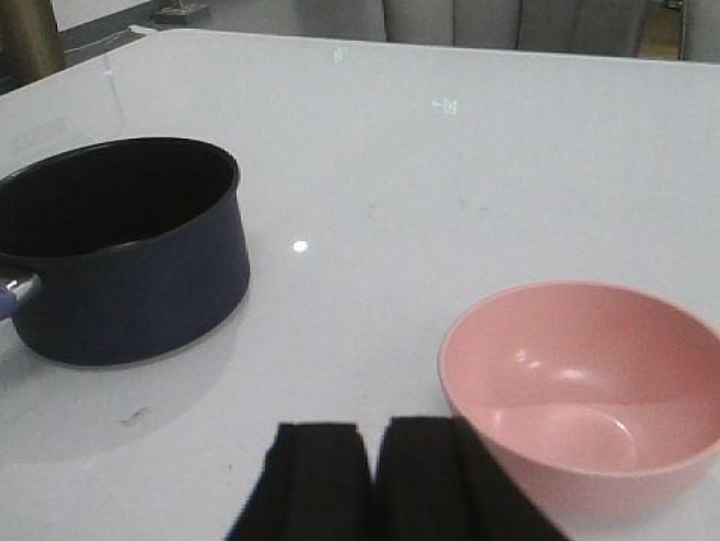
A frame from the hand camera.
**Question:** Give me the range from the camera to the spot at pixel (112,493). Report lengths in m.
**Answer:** 0.374

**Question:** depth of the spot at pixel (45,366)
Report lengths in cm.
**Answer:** 46.3

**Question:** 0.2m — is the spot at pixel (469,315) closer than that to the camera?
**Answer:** nope

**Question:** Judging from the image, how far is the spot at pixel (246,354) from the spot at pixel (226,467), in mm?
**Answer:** 92

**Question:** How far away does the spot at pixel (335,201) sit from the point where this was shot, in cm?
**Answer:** 63.2

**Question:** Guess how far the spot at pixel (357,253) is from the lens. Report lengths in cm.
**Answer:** 55.7

